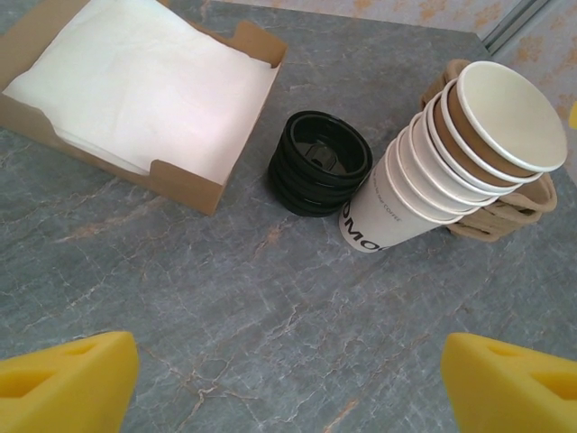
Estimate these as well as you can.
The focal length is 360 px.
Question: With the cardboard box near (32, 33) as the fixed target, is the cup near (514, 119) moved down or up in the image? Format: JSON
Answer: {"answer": "up"}

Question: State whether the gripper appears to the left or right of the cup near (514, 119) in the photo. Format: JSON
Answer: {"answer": "left"}

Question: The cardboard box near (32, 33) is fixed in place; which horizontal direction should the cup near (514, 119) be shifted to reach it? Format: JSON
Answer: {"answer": "left"}

